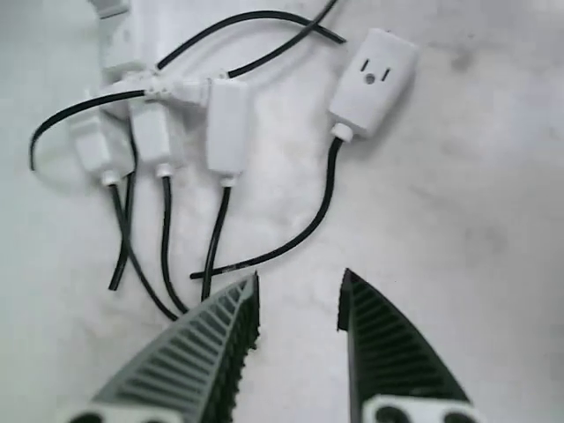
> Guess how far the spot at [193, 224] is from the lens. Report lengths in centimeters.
Close to 24.3 cm.
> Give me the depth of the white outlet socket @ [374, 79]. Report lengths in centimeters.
20.1 cm, roughly.
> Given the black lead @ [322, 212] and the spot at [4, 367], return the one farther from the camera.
The spot at [4, 367] is deeper.
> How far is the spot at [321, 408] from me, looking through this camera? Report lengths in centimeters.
21.6 cm from the camera.
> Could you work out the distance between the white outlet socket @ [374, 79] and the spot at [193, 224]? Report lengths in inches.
Around 5.2 in, point to point.
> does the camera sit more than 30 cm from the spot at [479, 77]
No
